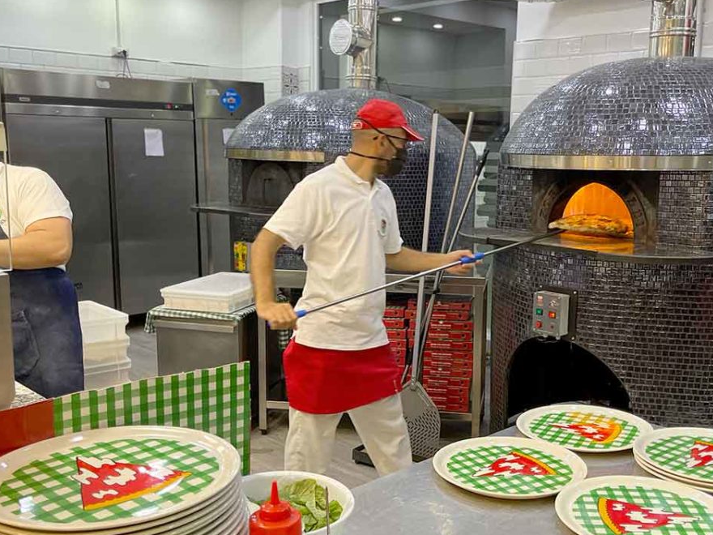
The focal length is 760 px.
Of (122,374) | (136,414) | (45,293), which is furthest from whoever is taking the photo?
(122,374)

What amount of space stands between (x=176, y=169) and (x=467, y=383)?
11.0 feet

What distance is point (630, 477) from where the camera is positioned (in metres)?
1.44

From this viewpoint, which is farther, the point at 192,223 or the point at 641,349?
the point at 192,223

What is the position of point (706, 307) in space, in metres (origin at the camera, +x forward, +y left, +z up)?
(2.65, -1.26, -0.14)

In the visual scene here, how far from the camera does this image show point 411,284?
145 inches

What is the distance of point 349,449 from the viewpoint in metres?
3.61

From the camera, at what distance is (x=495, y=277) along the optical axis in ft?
10.9

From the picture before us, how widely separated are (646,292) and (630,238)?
0.34m

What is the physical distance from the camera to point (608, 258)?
104 inches

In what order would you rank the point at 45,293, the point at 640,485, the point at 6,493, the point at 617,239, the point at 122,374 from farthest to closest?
the point at 122,374, the point at 617,239, the point at 45,293, the point at 640,485, the point at 6,493

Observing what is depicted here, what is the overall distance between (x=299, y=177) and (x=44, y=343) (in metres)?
1.83

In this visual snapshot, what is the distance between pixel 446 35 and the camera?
5.58 m

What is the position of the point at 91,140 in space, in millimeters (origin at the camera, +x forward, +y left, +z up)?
(5623, 1908, 919)

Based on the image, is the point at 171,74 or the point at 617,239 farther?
the point at 171,74

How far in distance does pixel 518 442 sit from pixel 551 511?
0.26 m

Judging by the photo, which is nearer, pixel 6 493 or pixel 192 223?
pixel 6 493

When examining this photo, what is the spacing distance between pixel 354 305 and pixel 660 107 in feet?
4.36

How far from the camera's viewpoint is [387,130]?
246cm

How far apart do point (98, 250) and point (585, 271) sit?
406 cm

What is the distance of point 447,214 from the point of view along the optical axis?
162 inches

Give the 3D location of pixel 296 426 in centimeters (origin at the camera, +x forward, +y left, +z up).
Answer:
(254, 20, -53)

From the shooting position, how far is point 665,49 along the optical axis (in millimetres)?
3045
